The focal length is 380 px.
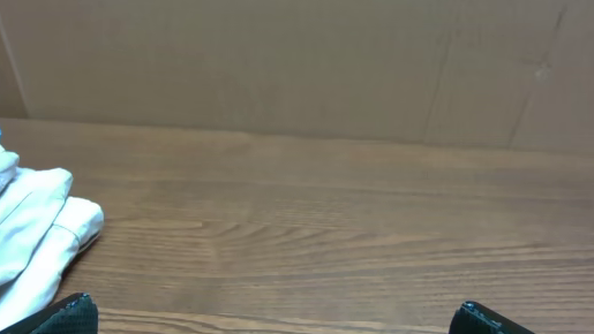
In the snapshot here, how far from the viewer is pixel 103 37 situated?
55.1cm

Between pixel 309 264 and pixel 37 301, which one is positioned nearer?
pixel 37 301

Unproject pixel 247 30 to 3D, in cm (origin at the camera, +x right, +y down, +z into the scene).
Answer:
(-7.3, -19.8, 54.7)

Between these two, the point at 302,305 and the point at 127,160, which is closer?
the point at 302,305

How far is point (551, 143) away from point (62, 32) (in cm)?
79.4

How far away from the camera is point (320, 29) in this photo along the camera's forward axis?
1.796 feet

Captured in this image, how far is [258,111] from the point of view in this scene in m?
0.610

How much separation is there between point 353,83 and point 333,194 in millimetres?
205

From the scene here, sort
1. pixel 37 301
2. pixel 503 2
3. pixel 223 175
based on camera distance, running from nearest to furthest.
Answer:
pixel 37 301 → pixel 223 175 → pixel 503 2

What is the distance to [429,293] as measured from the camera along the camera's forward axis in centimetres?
33.3

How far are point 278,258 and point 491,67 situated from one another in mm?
446

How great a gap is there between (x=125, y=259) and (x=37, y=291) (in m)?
0.076

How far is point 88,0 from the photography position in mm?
526

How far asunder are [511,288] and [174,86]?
518 mm

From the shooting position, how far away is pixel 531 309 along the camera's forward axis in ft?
1.070

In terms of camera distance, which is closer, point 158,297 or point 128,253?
point 158,297

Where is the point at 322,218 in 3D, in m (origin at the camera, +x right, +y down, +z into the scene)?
(0.028, 0.058, 0.420)

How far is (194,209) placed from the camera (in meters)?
0.415

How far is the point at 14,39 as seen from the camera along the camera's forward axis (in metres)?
0.552

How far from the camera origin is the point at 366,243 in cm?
38.7

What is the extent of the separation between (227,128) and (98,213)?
316 mm

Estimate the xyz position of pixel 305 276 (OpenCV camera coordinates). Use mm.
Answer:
(7, 100, 337)

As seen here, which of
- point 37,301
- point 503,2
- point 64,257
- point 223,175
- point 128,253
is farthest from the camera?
point 503,2
